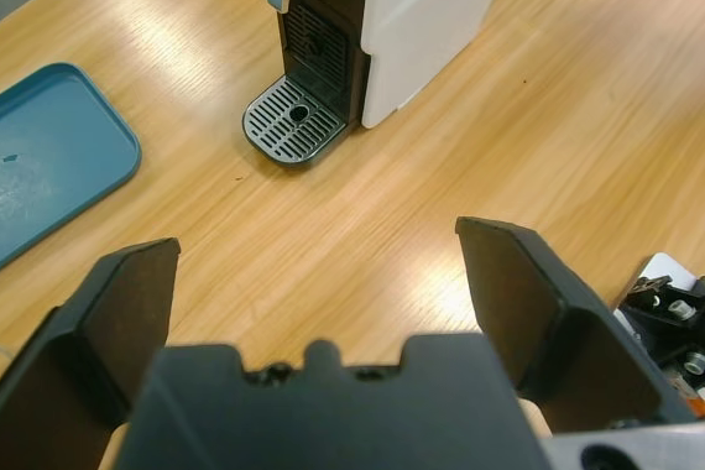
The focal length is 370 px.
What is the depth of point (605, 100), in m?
0.382
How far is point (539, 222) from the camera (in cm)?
34.5
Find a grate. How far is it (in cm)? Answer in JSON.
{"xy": [287, 123], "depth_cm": 34.9}
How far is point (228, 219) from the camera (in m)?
0.349
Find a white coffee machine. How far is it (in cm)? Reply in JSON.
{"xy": [375, 17], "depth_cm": 23.9}
